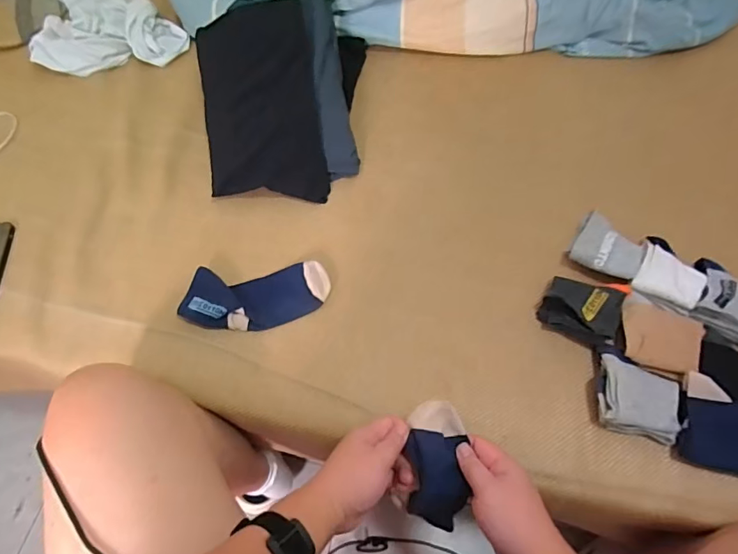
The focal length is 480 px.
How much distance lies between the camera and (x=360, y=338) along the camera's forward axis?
0.653m

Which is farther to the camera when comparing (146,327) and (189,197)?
(189,197)

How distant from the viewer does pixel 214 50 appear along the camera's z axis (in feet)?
2.506

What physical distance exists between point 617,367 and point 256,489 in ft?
1.936

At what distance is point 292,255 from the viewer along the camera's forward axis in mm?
718

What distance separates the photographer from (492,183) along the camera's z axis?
31.18 inches

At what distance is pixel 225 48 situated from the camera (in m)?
0.747

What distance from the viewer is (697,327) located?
24.66 inches

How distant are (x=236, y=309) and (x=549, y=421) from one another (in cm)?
42.9

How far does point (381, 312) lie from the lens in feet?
2.209

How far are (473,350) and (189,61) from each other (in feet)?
2.540

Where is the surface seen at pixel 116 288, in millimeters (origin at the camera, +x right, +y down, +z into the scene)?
(-374, 17, 676)

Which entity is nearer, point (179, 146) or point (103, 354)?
point (103, 354)

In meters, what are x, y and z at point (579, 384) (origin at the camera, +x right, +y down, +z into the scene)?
(0.260, 0.133, 0.613)

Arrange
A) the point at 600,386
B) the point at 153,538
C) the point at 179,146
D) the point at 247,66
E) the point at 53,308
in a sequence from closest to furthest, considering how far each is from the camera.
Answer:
the point at 153,538
the point at 600,386
the point at 53,308
the point at 247,66
the point at 179,146

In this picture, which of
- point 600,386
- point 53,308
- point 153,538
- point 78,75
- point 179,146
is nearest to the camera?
point 153,538

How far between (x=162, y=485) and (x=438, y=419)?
0.286 meters

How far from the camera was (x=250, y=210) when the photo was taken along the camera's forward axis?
2.476 feet

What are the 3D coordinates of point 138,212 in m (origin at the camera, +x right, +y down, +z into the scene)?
(-0.374, -0.104, 0.744)

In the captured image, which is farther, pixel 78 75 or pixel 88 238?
pixel 78 75

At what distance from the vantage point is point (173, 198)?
2.493ft

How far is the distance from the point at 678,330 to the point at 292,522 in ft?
1.699

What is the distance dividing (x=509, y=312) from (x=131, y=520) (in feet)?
1.675
